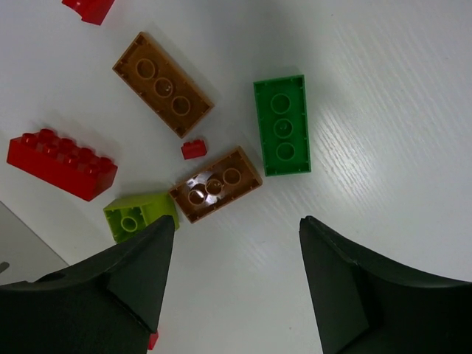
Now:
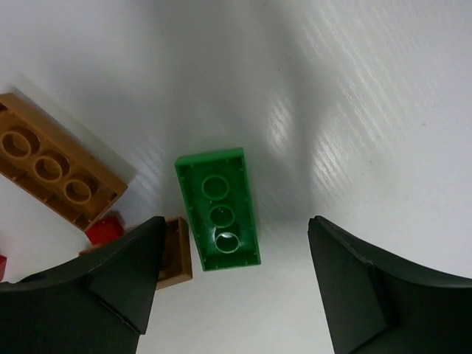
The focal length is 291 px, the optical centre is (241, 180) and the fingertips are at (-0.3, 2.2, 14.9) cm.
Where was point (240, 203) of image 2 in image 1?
[298, 118]
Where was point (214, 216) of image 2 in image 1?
[278, 128]
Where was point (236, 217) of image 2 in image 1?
[294, 130]
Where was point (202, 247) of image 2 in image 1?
[266, 153]
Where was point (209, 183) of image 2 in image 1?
[276, 99]
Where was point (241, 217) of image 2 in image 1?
[298, 129]
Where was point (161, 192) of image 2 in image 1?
[239, 111]
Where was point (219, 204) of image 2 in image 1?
[282, 118]
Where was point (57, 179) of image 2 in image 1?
[168, 95]
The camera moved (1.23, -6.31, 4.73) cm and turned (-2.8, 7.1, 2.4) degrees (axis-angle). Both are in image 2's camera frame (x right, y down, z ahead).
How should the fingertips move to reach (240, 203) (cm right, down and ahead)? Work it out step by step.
Match in image 1: (298, 118)
Lens distortion: small
Without the rotation = (298, 118) rotated by (2.8, -7.1, -2.4) degrees = (259, 102)
Parallax in y = 102 - 203 = -101 px
Pixels from centre = 102 - 180 = -78 px
Depth = (focal length · move down - pixels from centre · move ahead) / parallax = (291 · (-6.31) - (-78) · 4.73) / (-101) = (-1836.21 - (-368.94)) / (-101) = -1467.27 / (-101) = 14.5 cm
Right of the camera = (x - centre x) · depth / focal length = (240 - 241) · 14.5 / 291 = 0.0 cm
Down from the camera = (y - centre y) · depth / focal length = (203 - 180) · 14.5 / 291 = 1.1 cm
Offset = (right, down, depth) - fingertips = (0.0, 1.1, 14.5) - (-0.3, 2.2, 14.9) = (0.3, -1.1, -0.4) cm
If I closed now, would that point be between the fingertips? maybe
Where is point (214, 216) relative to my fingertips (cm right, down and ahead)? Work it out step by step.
Match in image 1: (278, 128)
Lens distortion: small
Without the rotation = (278, 128) rotated by (2.8, -7.1, -2.4) degrees = (239, 113)
Parallax in y = 113 - 216 = -103 px
Pixels from centre = 113 - 180 = -67 px
Depth = (focal length · move down - pixels from centre · move ahead) / parallax = (291 · (-6.31) - (-67) · 4.73) / (-103) = (-1836.21 - (-316.91)) / (-103) = -1519.3 / (-103) = 14.8 cm
Right of the camera = (x - centre x) · depth / focal length = (214 - 241) · 14.8 / 291 = -1.4 cm
Down from the camera = (y - centre y) · depth / focal length = (216 - 180) · 14.8 / 291 = 1.8 cm
Offset = (right, down, depth) - fingertips = (-1.4, 1.8, 14.8) - (-0.3, 2.2, 14.9) = (-1.1, -0.4, -0.1) cm
If I closed now, would that point be between the fingertips? yes
